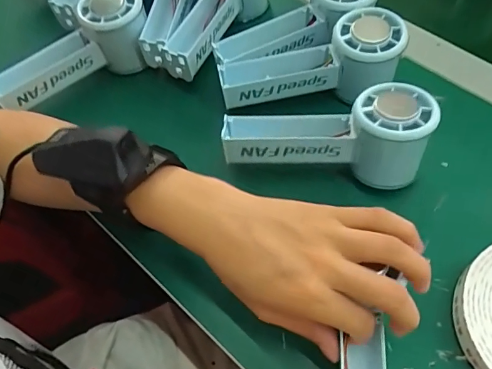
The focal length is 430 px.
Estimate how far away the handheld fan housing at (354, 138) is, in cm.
32.4
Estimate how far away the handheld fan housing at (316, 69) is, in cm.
35.9
